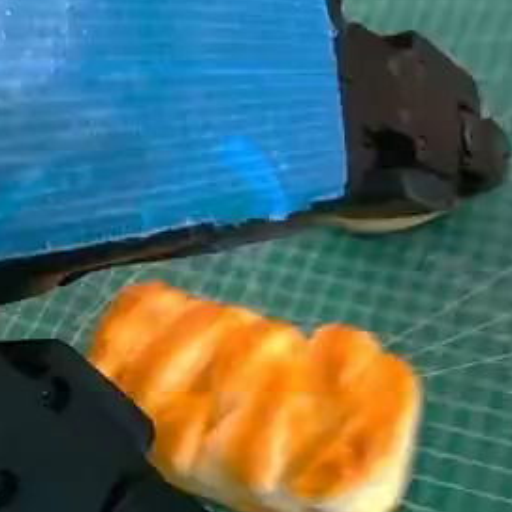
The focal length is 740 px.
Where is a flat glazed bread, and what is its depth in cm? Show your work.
Location: (260, 405)
Opposite edges: (227, 506), (270, 319)
Span in the image = sqrt((270 - 227)^2 + (506 - 319)^2) = 192 px
Actual span: about 5.8 cm
Depth = focal length * actual span / span in the image = 740 * 5.8 / 192 = 22.4 cm
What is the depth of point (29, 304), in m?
0.291
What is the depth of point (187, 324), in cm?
23.0
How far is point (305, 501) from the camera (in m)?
0.204
